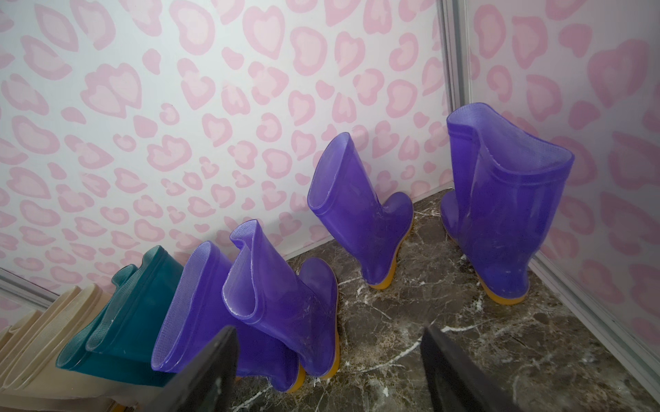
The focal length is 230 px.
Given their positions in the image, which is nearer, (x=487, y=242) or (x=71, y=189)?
(x=487, y=242)

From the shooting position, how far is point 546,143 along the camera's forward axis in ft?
0.700

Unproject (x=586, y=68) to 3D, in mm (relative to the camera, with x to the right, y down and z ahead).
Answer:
(295, -147, 262)

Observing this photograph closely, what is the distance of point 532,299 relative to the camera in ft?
1.201

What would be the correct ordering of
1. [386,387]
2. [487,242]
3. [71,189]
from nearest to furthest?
[487,242] → [386,387] → [71,189]

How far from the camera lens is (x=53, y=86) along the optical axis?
16.37 inches

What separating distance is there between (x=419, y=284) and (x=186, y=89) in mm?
575

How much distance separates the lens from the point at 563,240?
39.2 centimetres

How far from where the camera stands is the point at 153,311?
36.8 centimetres

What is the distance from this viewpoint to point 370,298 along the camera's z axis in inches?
19.00

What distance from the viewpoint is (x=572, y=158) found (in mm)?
194

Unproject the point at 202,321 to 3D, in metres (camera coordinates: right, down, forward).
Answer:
(-0.151, 0.131, 0.280)

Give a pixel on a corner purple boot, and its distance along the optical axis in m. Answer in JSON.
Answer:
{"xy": [499, 220], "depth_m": 0.264}

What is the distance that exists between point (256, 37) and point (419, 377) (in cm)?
59.6

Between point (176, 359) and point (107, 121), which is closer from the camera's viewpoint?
point (176, 359)

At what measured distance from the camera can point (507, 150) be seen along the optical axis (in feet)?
0.749

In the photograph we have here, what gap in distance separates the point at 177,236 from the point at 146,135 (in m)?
0.260

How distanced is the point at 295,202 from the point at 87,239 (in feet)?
1.797
